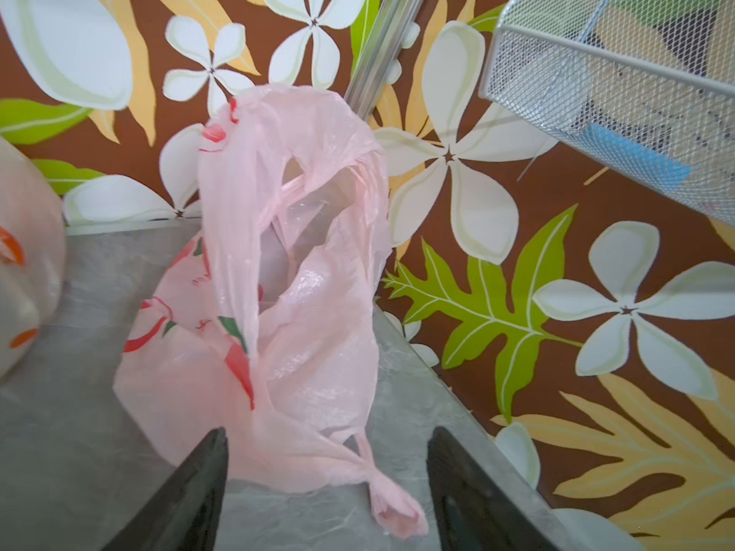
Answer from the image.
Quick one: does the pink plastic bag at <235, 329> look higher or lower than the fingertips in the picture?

higher

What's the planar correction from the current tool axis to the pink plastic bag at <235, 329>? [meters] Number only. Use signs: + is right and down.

-0.054, 0.024

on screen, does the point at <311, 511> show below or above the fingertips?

below

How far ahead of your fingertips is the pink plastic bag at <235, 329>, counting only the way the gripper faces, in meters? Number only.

0.088

